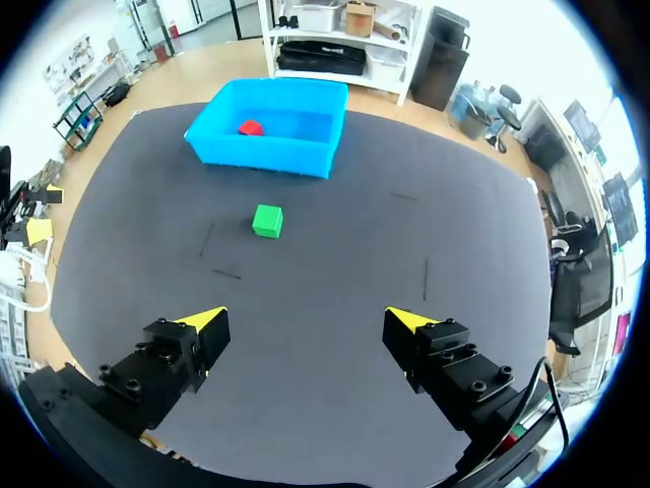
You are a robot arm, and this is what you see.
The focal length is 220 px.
1. Estimate the camera's range to the surface at (401, 340).
(1) 0.135 meters (2) 0.095 meters (3) 0.191 meters
2
2. Given 0.2 meters, is the surface at (149, 171) nearer the camera than that?
(1) Yes (2) No
2
3. camera to the surface at (307, 141) distance pls
(1) 0.244 meters (2) 0.144 meters
1
4. Where along the depth axis is the surface at (404, 343), counting from the camera?
(1) 0.923 meters (2) 0.091 meters (3) 0.197 meters (4) 0.426 meters
2
5. Now determine: the surface at (396, 333) or the surface at (293, 107), which is farther from the camera?
(1) the surface at (396, 333) (2) the surface at (293, 107)
2
